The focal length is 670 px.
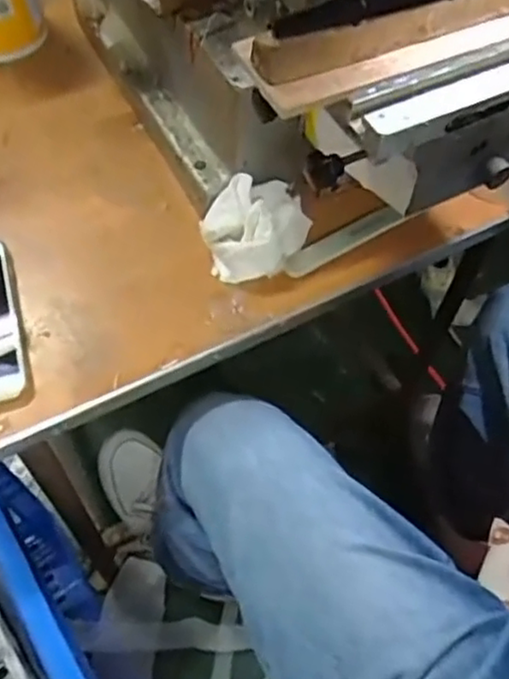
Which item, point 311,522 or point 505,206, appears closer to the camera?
point 311,522

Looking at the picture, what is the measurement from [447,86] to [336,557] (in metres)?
0.327

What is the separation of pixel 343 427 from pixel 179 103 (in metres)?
0.707

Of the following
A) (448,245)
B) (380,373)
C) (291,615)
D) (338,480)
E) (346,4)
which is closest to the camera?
(346,4)

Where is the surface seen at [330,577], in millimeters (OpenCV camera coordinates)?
(54, 168, 485)

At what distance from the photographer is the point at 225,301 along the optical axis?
57.7 cm

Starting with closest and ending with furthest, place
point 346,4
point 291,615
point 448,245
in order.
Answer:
1. point 346,4
2. point 291,615
3. point 448,245

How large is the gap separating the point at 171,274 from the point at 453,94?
289mm

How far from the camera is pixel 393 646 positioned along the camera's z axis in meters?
0.462

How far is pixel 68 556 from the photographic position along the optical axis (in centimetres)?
109.4

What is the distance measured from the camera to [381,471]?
47.02 inches

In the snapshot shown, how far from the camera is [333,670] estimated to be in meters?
0.461

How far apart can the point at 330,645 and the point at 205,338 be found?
0.812 feet

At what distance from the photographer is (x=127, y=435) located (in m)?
0.965

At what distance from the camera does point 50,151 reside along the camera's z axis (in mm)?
644

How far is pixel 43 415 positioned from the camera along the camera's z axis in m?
0.512

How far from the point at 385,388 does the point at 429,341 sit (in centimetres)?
11.4

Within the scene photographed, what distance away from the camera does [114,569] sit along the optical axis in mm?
1067

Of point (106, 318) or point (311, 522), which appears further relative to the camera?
point (106, 318)

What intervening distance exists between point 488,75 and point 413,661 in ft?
1.247

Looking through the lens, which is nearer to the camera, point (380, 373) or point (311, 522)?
point (311, 522)

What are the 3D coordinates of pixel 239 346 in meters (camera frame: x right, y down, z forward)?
(-0.013, 0.005, 0.556)

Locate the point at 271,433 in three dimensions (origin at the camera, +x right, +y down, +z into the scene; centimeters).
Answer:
(1.4, 7.6, 54.8)
